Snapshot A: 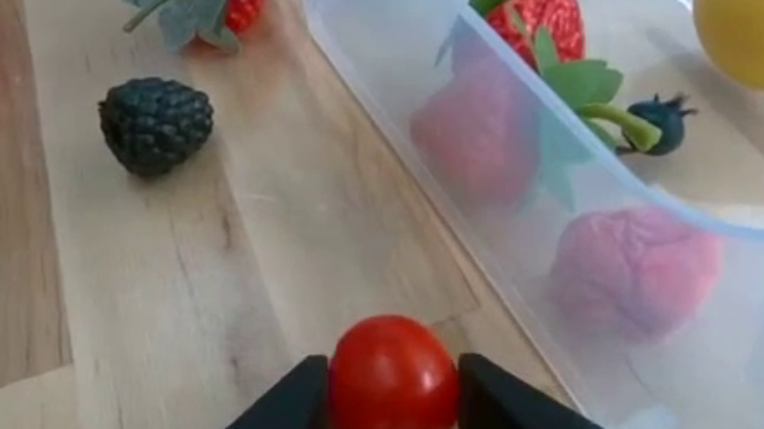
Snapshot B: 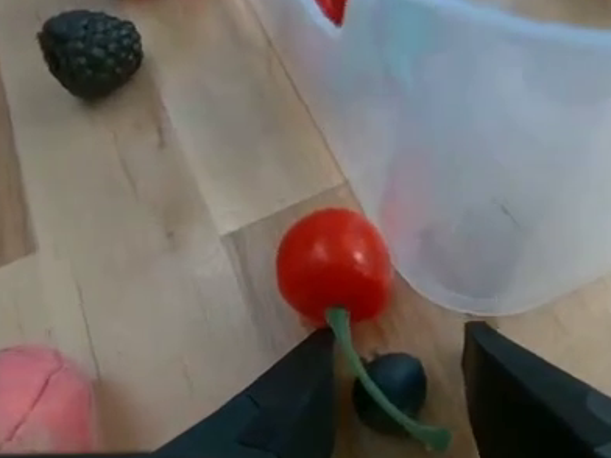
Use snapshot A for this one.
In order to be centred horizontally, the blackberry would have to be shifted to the right.
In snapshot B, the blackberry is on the left.
